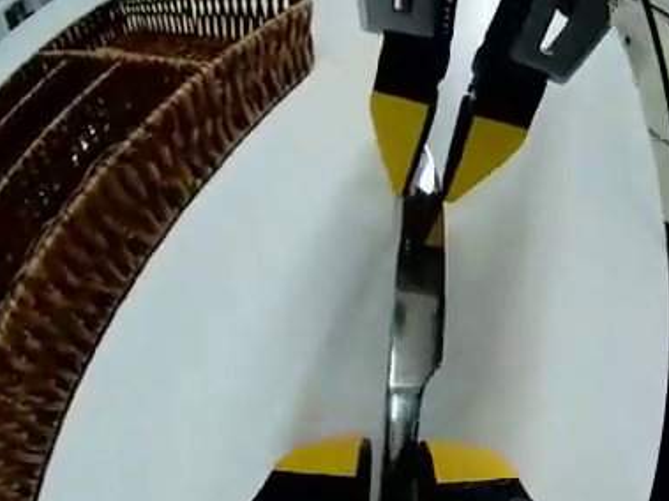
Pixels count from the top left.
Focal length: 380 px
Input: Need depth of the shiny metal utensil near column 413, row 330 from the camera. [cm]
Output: 13.2
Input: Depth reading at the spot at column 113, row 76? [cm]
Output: 17.6
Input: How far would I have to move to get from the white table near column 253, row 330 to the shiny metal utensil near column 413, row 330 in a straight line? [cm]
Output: 6.3
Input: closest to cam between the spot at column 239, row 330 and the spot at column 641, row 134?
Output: spot at column 239, row 330
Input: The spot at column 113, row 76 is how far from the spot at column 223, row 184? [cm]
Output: 10.4
